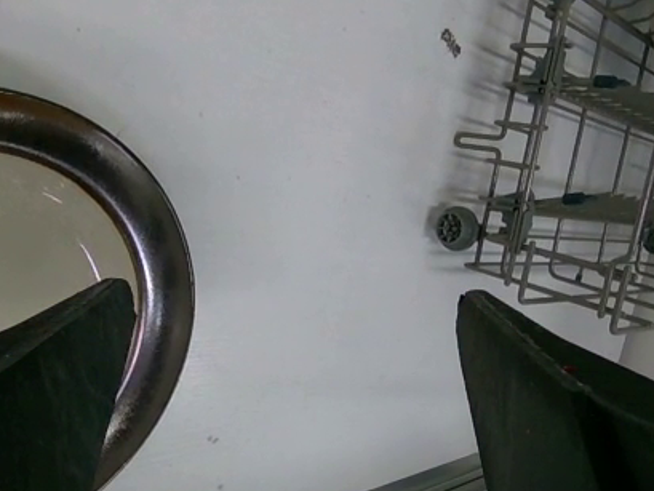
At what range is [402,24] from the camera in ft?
1.442

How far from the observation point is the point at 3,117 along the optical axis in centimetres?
25.7

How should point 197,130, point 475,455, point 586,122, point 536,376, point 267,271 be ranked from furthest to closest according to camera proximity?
1. point 475,455
2. point 586,122
3. point 267,271
4. point 197,130
5. point 536,376

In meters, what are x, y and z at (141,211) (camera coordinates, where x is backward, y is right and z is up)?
(-0.311, -0.093, 0.017)

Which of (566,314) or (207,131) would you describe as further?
(566,314)

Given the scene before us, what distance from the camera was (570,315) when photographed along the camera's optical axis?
2.483 ft

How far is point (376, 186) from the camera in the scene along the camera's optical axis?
1.521 feet

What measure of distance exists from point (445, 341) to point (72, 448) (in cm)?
49.2

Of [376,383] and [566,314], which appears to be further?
[566,314]

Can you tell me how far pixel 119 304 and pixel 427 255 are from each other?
40.9cm

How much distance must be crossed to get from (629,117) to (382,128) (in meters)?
0.325

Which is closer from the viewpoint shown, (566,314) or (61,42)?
(61,42)

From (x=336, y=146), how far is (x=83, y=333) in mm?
321

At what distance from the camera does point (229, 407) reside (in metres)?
0.419

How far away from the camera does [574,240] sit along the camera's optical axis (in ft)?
2.062

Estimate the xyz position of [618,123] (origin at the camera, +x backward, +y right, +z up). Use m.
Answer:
(-0.680, 0.316, 0.132)

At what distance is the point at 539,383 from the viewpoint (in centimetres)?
9.4

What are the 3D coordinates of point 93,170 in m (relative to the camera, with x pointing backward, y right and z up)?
(-0.291, -0.109, 0.035)

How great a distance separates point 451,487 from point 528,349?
0.619m

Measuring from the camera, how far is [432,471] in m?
0.628

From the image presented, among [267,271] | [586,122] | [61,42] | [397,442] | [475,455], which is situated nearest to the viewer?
[61,42]

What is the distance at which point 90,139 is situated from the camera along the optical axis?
0.928ft

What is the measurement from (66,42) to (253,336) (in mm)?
215
